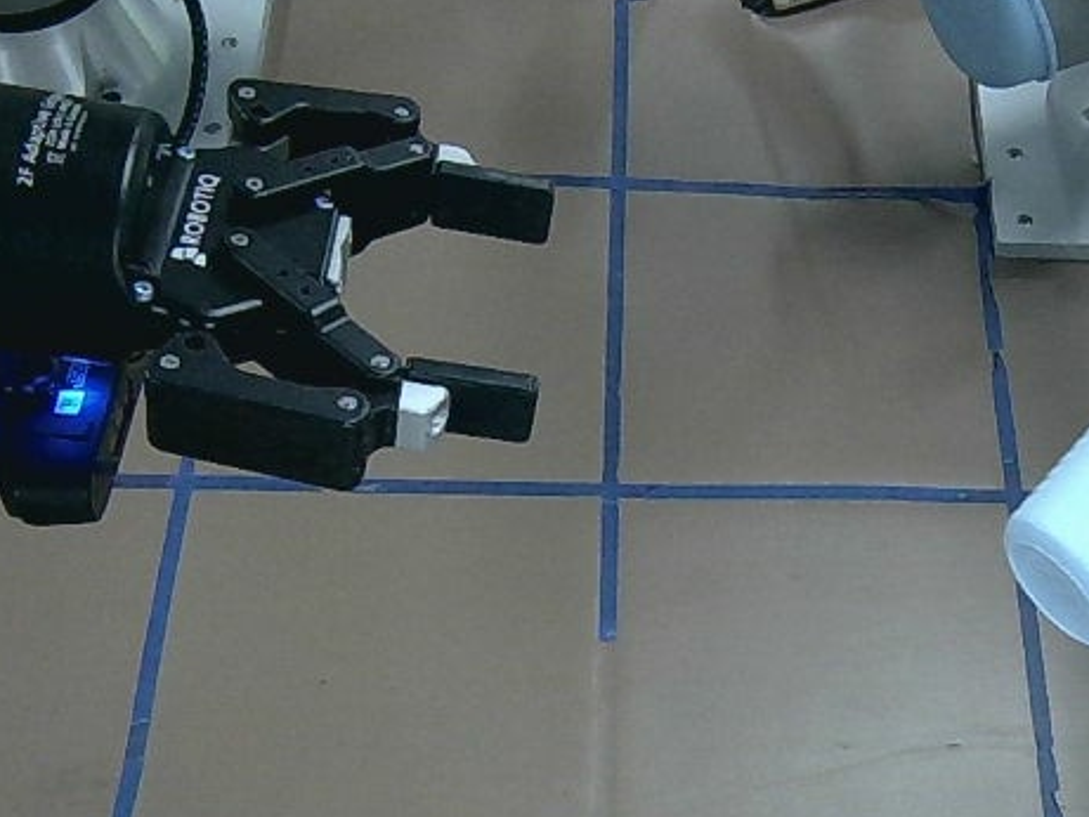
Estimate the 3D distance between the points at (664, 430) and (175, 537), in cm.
29.0
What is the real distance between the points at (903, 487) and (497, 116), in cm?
39.4
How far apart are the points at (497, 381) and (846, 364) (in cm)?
58.5
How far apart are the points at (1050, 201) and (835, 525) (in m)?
0.294
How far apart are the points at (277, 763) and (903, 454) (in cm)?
40.4
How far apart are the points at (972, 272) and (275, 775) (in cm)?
53.6
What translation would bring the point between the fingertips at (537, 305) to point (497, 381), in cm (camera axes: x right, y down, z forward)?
-0.7, 2.9, -3.9
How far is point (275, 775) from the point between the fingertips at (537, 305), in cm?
44.4
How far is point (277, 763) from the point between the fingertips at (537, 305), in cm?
44.6
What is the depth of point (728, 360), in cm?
102.7
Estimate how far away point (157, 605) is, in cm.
91.5
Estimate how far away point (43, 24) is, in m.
0.995
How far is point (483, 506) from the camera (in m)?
0.955
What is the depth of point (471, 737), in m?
0.888
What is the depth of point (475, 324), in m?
1.031
